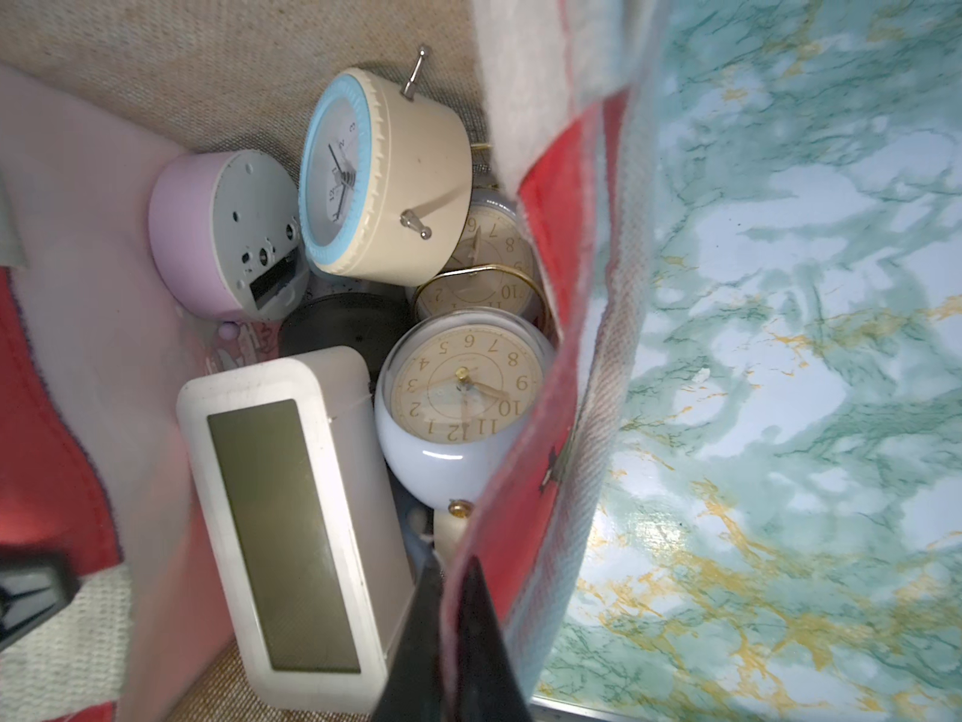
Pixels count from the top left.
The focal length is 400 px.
Question: The cream dial seen at column 468, row 382: still ahead of the fingertips after they advance 0.2 meters in the direction they face?
Answer: No.

Question: With respect to the gripper, is the cream dial seen at column 468, row 382 located on the left or on the right?
Answer: Right.

